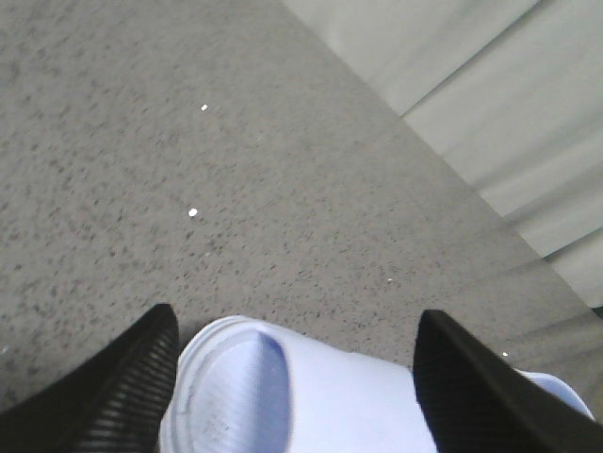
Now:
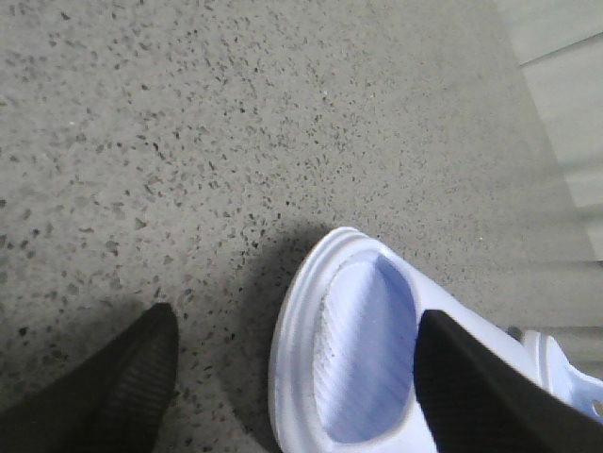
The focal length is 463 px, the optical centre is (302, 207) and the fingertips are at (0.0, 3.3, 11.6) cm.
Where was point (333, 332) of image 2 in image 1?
[224, 409]
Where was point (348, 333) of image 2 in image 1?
[243, 405]
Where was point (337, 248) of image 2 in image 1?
[205, 341]
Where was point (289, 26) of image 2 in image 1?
[146, 173]
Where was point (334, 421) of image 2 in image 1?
out of view
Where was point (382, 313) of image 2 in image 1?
[282, 379]
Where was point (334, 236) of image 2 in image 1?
[207, 330]
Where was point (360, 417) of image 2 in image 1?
out of view
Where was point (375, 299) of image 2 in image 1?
[270, 369]
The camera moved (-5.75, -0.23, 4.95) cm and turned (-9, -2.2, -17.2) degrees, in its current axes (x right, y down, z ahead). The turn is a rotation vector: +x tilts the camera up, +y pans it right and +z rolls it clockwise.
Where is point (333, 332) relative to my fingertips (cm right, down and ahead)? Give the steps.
Same point in image 1: (224, 409)
Lens distortion: small
Corrected for the turn = (224, 409) rotated by (9, 2.2, 17.2) degrees = (203, 300)
Shift in x = 203 - 333 = -130 px
Pixels from centre = 203 - 302 = -99 px
Depth = (focal length · move right - pixels from centre · move ahead) / shift = (463 · (-5.75) - (-99) · 4.95) / (-130) = (-2662.25 - (-490.05)) / (-130) = -2172.2 / (-130) = 16.7 cm
Right of the camera = (x - centre x) · depth / focal length = (333 - 302) · 16.7 / 463 = 1.1 cm
Down from the camera = (y - centre y) · depth / focal length = (332 - 207) · 16.7 / 463 = 4.5 cm
Offset = (right, down, depth) - fingertips = (1.1, 4.5, 16.7) - (0.0, 3.3, 11.6) = (1.1, 1.2, 5.1) cm
Between the fingers? no
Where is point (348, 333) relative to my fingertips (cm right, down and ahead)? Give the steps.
Same point in image 1: (243, 405)
Lens distortion: small
Corrected for the turn = (243, 405) rotated by (9, 2.2, 17.2) degrees = (221, 302)
Shift in x = 221 - 348 = -127 px
Pixels from centre = 221 - 302 = -81 px
Depth = (focal length · move right - pixels from centre · move ahead) / shift = (463 · (-5.75) - (-81) · 4.95) / (-127) = (-2662.25 - (-400.95)) / (-127) = -2261.3 / (-127) = 17.8 cm
Right of the camera = (x - centre x) · depth / focal length = (348 - 302) · 17.8 / 463 = 1.8 cm
Down from the camera = (y - centre y) · depth / focal length = (333 - 207) · 17.8 / 463 = 4.8 cm
Offset = (right, down, depth) - fingertips = (1.8, 4.8, 17.8) - (0.0, 3.3, 11.6) = (1.8, 1.5, 6.2) cm
Between the fingers? no
